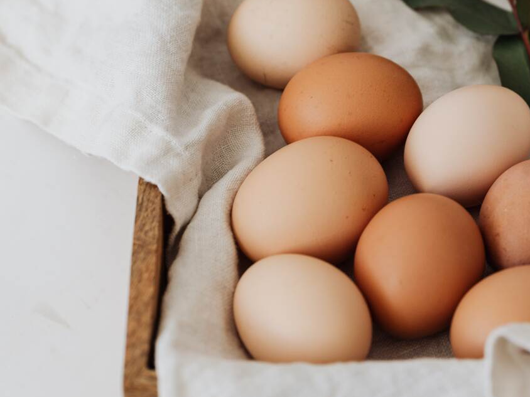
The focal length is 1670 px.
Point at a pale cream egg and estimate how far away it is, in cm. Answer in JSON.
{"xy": [301, 312], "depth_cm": 55.2}
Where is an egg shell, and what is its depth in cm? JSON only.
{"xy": [308, 200], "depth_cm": 58.1}
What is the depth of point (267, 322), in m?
0.554
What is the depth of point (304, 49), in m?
0.651
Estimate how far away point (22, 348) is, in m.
0.597
